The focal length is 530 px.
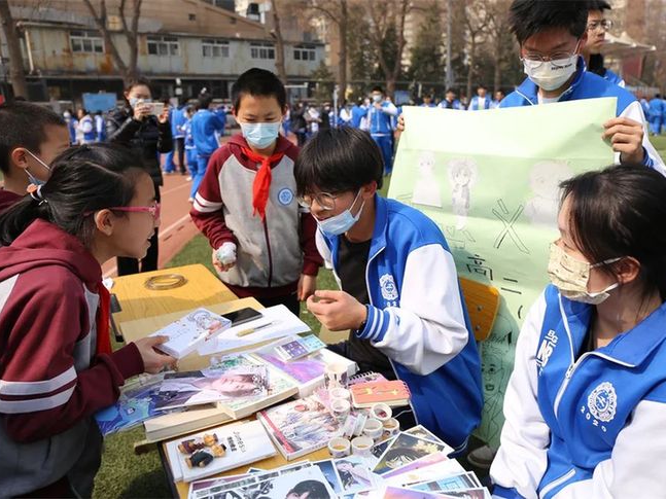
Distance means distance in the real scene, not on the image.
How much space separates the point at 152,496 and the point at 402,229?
190cm

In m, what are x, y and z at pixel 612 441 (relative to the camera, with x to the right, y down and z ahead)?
(0.76, 0.52, 1.41)

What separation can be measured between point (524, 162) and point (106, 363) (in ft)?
5.67

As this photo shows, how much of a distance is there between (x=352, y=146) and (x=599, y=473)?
51.9 inches

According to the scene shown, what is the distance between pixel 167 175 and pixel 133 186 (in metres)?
13.3

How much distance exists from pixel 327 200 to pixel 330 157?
16 cm

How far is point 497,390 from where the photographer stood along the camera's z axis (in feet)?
7.82

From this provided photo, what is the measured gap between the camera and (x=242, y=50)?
45.5 metres

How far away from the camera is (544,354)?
5.50 feet

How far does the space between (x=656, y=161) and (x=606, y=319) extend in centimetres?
80

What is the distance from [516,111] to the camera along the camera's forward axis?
2.15 meters

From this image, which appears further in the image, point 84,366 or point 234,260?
point 234,260

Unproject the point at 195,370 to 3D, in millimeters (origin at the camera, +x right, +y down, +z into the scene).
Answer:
(-508, 448, 1963)

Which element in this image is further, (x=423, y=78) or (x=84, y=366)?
(x=423, y=78)

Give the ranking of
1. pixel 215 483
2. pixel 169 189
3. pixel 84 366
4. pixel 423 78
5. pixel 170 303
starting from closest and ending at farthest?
pixel 215 483 → pixel 84 366 → pixel 170 303 → pixel 169 189 → pixel 423 78

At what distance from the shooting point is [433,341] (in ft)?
6.03

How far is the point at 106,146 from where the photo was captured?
187cm

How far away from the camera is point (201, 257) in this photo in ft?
21.0

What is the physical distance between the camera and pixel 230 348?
6.95ft

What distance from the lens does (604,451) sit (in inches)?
57.7

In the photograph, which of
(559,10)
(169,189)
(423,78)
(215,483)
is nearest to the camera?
(215,483)

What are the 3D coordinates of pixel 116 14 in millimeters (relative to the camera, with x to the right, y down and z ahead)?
(-15793, -17168, 39127)
